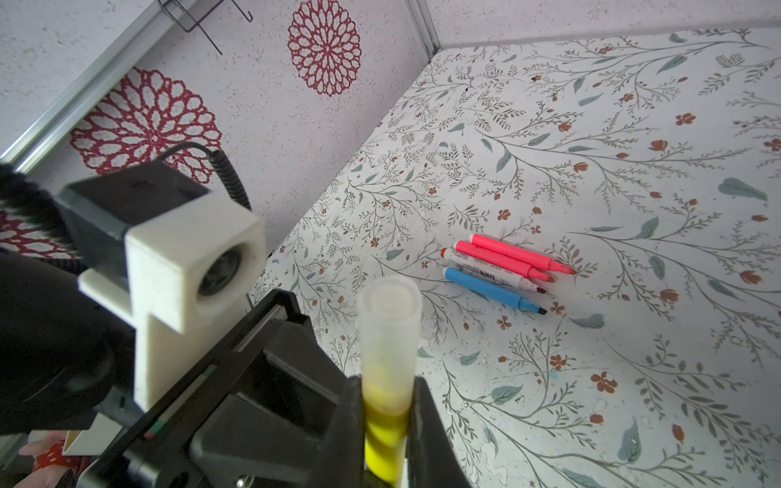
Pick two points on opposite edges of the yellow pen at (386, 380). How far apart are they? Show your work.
Actual span ≈ 1.4 cm
Endpoints: (361, 380), (413, 380)
Apparent span = 413 - 361 = 52 px
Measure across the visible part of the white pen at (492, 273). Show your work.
Actual span ≈ 12.5 cm
Endpoints: (441, 253), (542, 293)
Apparent span = √((542 - 441)² + (293 - 253)²) = 109 px
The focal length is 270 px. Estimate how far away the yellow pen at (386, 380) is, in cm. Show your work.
Depth = focal length × actual span / apparent span = 270 × 1.4 / 52 = 7.3 cm
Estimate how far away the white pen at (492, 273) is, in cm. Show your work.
Depth = focal length × actual span / apparent span = 270 × 12.5 / 109 = 31.0 cm
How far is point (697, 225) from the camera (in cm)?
25.7
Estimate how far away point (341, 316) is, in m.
0.425
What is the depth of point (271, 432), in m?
0.103
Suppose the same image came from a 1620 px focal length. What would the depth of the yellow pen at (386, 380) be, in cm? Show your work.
Depth = focal length × actual span / apparent span = 1620 × 1.4 / 52 = 43.6 cm
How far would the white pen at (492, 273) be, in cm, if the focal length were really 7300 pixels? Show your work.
Depth = focal length × actual span / apparent span = 7300 × 12.5 / 109 = 837.2 cm
